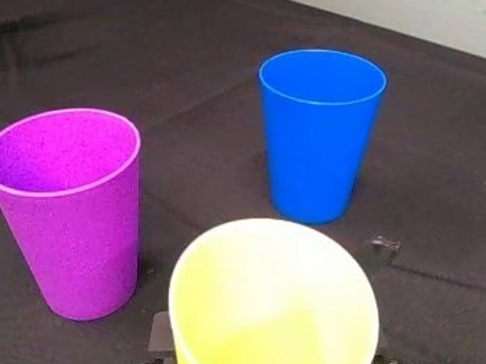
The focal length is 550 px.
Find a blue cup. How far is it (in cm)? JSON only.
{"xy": [321, 118], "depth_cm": 25.5}
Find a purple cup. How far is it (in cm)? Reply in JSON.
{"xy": [60, 169], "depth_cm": 25.6}
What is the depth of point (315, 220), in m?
0.30
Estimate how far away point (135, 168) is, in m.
0.22
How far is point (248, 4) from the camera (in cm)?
60.9
